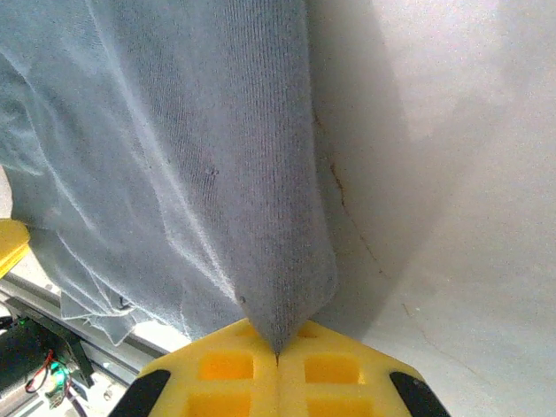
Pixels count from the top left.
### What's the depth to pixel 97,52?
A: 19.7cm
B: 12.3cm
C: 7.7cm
B

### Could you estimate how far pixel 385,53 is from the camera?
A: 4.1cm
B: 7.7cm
B

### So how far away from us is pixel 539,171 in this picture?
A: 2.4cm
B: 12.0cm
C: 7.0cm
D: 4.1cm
C

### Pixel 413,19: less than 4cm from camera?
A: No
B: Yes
A

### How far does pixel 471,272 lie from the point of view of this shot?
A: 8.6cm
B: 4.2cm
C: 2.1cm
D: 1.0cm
A

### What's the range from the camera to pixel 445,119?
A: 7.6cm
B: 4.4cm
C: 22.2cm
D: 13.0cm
A

